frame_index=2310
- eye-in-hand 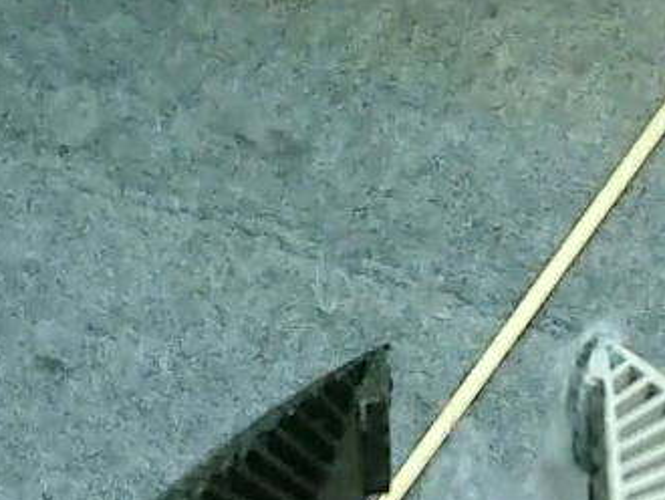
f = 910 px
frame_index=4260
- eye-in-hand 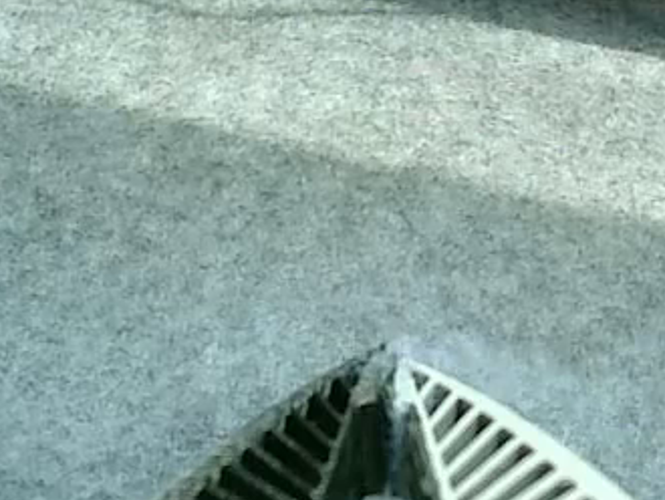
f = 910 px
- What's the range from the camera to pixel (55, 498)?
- It's about 22.2 cm away.
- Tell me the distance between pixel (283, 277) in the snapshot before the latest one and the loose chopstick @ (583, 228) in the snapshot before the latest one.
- Straight line: 9.9 cm.
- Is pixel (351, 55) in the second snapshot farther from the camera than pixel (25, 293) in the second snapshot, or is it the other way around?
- Pixel (351, 55) in the second snapshot is further.
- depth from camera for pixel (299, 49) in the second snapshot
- I'd estimate 29.8 cm.
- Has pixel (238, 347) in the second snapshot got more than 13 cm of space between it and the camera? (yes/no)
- yes
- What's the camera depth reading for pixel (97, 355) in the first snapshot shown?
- It's 31.6 cm away.
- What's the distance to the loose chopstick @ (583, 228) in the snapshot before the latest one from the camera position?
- Looks like 27.5 cm.
